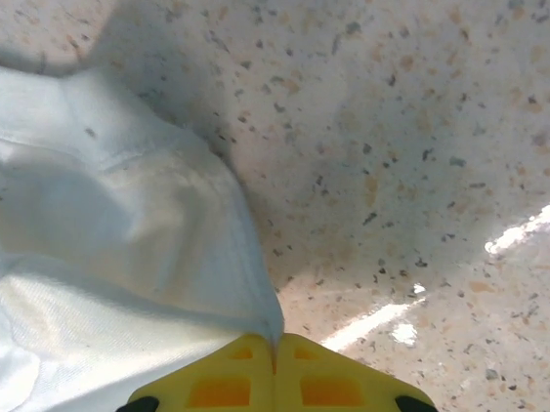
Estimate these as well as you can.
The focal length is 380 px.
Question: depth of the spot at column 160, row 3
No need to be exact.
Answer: 10 cm

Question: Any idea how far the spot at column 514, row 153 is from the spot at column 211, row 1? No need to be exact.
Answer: 8 cm

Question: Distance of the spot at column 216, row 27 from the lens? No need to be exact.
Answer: 10 cm

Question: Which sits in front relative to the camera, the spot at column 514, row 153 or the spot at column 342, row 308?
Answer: the spot at column 514, row 153

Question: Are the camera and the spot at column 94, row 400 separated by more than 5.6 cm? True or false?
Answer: true

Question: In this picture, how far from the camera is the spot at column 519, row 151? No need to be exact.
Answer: 9 cm

